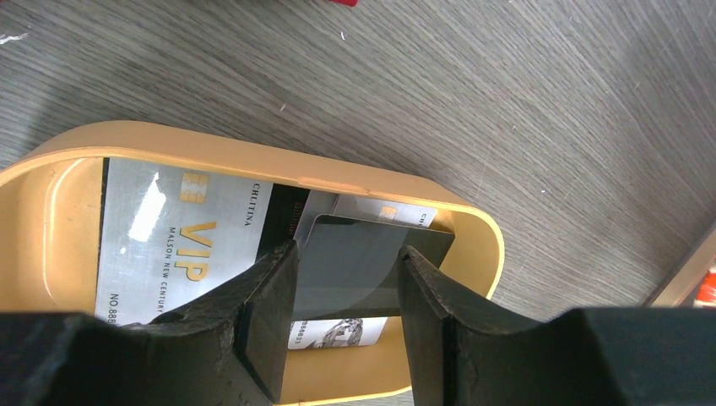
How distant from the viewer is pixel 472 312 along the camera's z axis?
0.079 metres

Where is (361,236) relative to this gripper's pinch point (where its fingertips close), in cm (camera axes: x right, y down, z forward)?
(0.7, -0.5, 2.0)

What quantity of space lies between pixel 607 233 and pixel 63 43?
12.77 inches

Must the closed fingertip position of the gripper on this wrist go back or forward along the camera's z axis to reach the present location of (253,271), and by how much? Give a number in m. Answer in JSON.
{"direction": "back", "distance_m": 0.038}

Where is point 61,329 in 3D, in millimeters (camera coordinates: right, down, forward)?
(-27, 11, 33)

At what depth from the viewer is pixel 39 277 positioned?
128mm

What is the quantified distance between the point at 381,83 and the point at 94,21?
0.334 feet

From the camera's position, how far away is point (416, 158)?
0.178 m

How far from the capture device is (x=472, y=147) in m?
0.187

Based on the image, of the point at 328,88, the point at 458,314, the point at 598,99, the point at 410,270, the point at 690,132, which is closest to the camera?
the point at 458,314

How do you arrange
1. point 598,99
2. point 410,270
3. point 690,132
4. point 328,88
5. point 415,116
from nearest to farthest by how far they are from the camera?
point 410,270 < point 328,88 < point 415,116 < point 598,99 < point 690,132

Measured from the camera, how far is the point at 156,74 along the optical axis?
0.124 metres

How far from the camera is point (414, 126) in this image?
16.9 cm

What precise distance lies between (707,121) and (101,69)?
1.172 feet

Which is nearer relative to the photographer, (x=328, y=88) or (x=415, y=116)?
(x=328, y=88)

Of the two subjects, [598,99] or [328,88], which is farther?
[598,99]

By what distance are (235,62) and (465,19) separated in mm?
98

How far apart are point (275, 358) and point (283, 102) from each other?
93mm

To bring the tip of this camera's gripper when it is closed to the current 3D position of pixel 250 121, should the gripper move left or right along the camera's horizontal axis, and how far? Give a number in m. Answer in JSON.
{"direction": "left", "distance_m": 0.037}

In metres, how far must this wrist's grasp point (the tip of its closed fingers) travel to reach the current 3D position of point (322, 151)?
0.044

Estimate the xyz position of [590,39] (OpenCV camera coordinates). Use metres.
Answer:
(0.122, -0.086, 0.185)

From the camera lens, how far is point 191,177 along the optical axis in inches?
5.06

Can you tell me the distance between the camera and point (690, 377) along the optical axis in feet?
0.102

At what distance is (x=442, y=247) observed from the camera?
0.627 feet

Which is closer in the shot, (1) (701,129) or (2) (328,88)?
(2) (328,88)

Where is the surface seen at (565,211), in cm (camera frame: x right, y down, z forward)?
(13.9, 0.3, 23.8)

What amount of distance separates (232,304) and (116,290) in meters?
0.081
